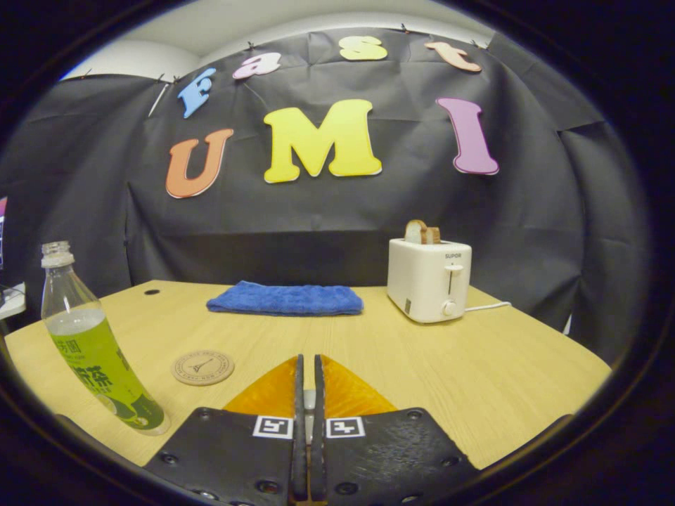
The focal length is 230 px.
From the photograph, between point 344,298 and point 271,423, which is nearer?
point 271,423

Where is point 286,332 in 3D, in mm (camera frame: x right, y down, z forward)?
(-88, 161, 367)

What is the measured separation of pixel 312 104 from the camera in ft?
1.95

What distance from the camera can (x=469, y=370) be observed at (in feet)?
0.73

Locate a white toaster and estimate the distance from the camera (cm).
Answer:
[430, 280], 37.5 cm

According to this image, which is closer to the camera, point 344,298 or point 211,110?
point 344,298

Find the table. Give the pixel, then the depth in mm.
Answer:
(479, 365), 226 mm

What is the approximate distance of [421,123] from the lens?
0.54 metres

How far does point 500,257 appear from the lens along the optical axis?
55.7 centimetres

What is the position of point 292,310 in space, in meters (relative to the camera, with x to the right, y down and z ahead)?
(-0.092, 0.135, 0.443)

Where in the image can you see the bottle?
(96, 358)

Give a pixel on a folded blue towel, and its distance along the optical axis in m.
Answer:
(286, 299), 0.490 m

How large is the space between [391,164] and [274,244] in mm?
430

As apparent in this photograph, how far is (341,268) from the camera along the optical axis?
0.64 meters

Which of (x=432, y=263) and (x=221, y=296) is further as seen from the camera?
(x=221, y=296)

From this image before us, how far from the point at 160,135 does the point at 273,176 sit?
725 mm

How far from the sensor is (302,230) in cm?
63.0

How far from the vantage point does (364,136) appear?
1.909ft

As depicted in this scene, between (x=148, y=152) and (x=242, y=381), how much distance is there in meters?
1.15

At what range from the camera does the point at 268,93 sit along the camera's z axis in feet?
2.01

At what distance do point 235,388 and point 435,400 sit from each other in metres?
0.23
